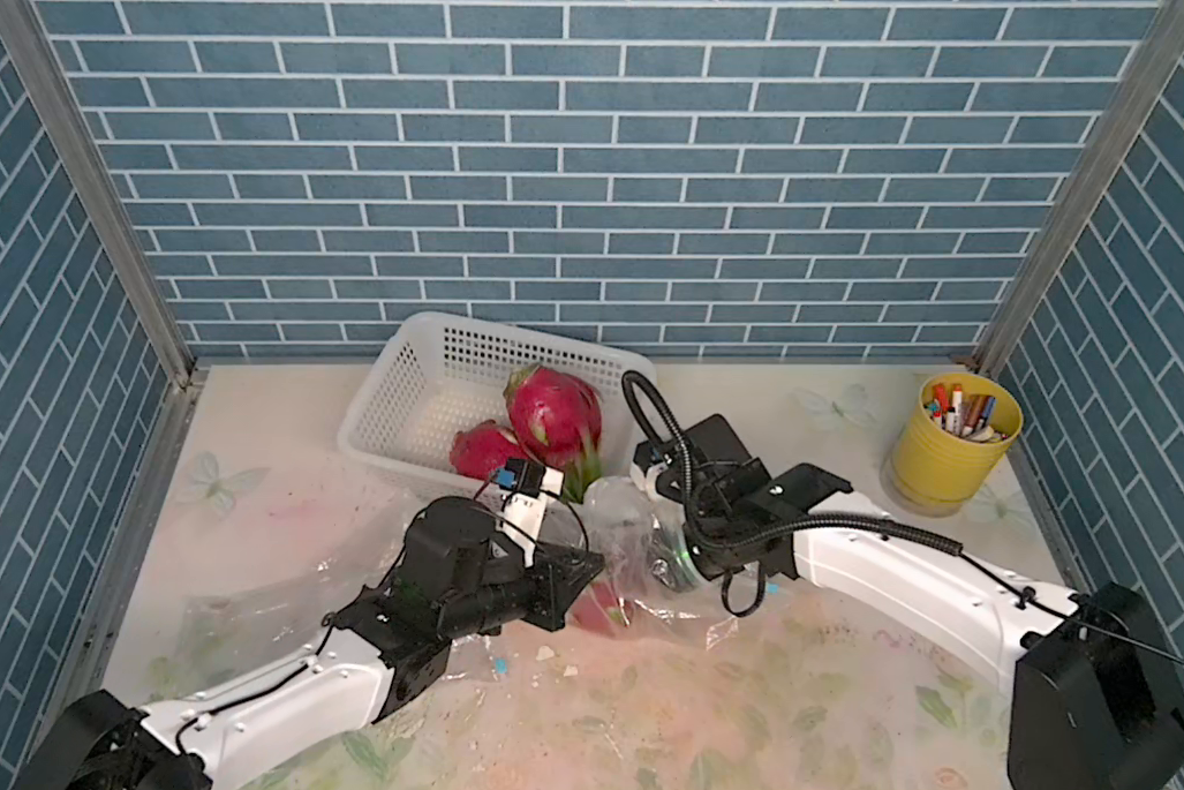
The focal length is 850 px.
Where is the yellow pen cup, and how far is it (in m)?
(957, 427), 1.028 m
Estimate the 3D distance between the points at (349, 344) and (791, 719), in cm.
78.6
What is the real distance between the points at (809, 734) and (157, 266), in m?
0.990
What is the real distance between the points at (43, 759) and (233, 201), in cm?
78.1
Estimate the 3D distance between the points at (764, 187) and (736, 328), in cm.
23.5
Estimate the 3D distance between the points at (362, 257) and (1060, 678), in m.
0.930
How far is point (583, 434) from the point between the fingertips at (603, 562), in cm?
21.4
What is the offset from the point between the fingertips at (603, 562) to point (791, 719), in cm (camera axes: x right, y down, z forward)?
20.5, 17.9, 8.0
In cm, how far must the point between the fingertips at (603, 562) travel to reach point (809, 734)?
30.1
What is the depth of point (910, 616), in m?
0.559
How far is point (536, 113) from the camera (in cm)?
97.2
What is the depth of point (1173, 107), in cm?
91.5
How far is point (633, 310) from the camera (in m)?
1.201
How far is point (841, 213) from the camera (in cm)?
107.6
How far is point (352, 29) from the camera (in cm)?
90.0
